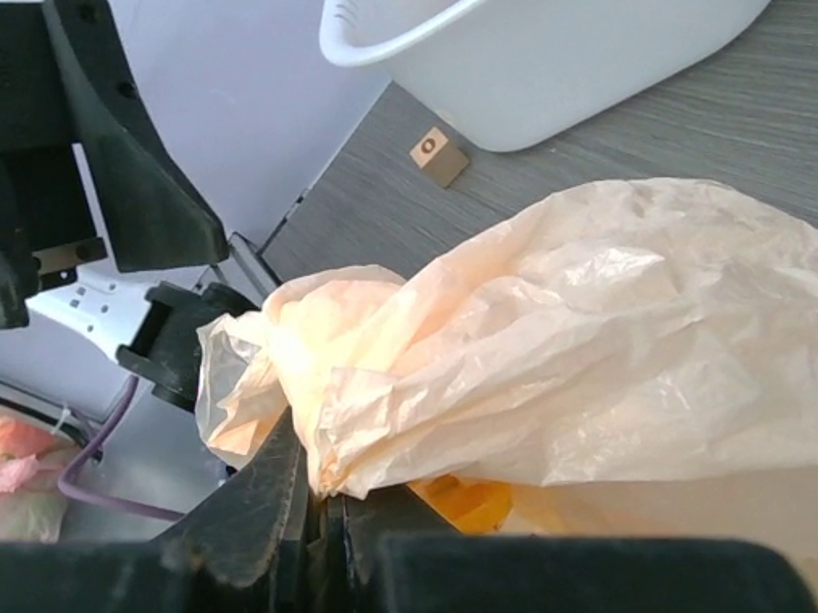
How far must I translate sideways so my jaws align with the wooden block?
I'd say 3.4 in right.

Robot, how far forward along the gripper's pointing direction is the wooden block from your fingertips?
Close to 14.7 in.

